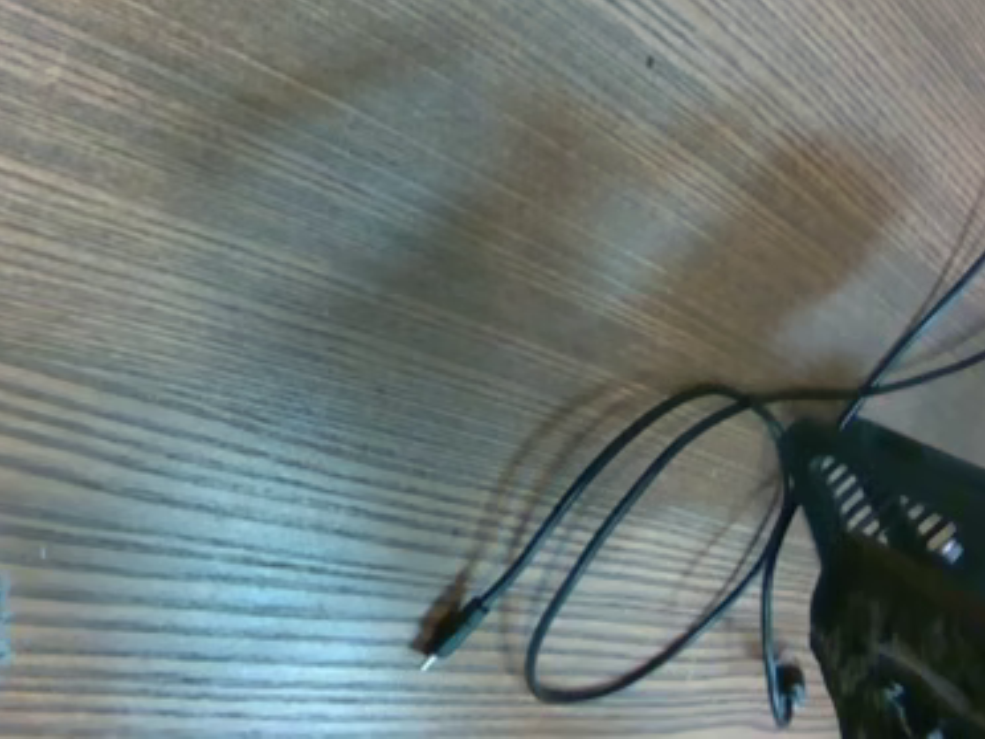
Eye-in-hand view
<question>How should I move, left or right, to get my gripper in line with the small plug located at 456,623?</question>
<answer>Right.</answer>
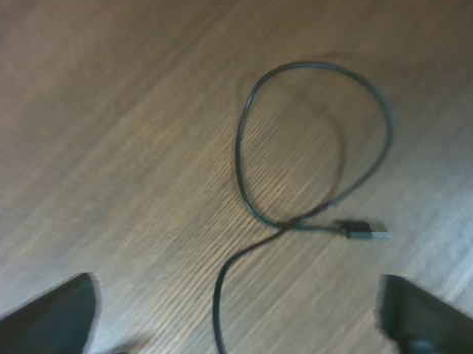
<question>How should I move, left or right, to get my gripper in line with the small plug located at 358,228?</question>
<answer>Right.</answer>
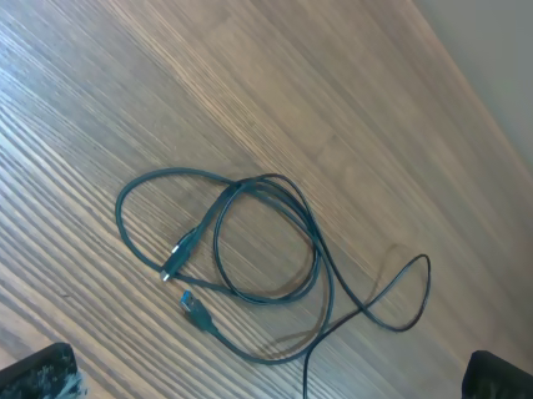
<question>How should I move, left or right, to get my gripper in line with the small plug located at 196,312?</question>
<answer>Left.</answer>
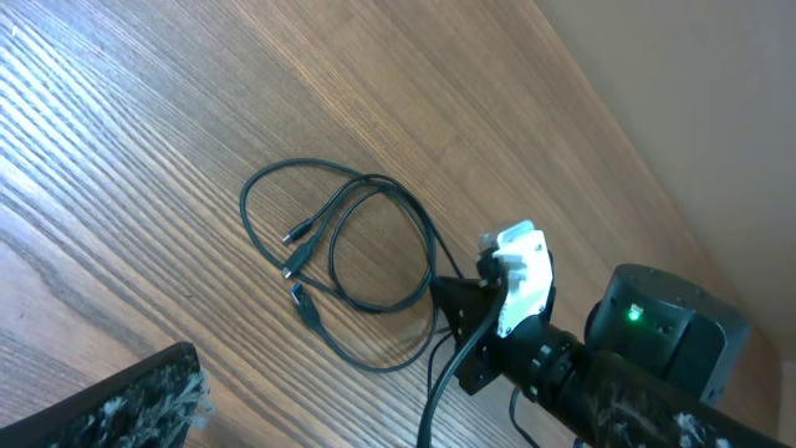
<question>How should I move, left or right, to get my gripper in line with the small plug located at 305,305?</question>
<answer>Left.</answer>
